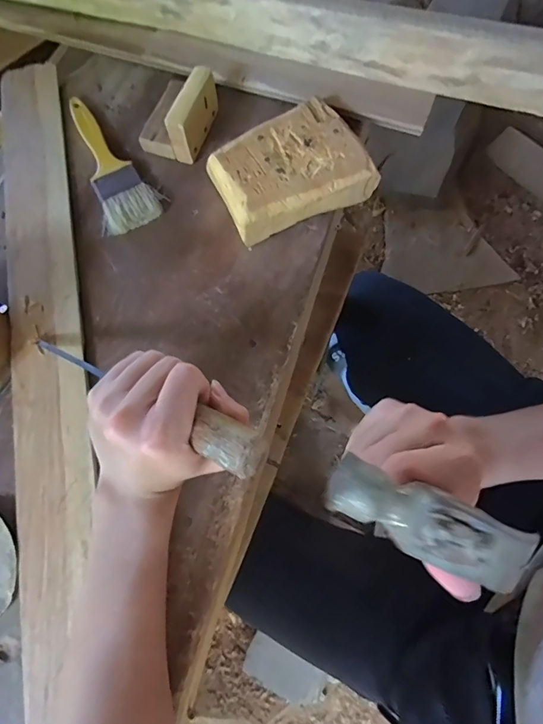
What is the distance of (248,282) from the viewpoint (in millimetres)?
386

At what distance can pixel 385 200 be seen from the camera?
124.4 centimetres

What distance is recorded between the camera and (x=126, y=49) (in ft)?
1.53

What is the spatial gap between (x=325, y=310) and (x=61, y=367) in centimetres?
27.8

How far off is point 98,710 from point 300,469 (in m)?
0.86

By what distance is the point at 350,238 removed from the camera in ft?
1.62

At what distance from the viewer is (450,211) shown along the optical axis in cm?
121.1

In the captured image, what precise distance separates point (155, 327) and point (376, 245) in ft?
3.28

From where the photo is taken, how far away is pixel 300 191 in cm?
36.5

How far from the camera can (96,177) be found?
0.42m

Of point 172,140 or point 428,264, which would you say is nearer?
point 172,140

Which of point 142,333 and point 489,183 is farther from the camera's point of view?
point 489,183

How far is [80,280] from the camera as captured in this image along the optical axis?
1.278ft

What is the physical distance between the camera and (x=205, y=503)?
331mm

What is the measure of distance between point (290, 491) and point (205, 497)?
0.77 m

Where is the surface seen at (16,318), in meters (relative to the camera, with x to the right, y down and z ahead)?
(-0.229, -0.039, 0.377)

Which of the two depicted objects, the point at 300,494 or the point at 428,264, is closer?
the point at 300,494

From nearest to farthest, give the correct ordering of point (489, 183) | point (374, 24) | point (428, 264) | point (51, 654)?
1. point (51, 654)
2. point (374, 24)
3. point (428, 264)
4. point (489, 183)

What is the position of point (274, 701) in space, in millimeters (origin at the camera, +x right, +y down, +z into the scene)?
(6, 744, 919)

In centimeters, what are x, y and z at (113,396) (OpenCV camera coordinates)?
(-9.7, 2.1, 25.7)

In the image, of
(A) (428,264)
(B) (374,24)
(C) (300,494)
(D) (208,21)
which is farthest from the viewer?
(A) (428,264)

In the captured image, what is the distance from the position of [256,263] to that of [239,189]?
0.07 meters

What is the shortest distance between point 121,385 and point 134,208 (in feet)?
0.70
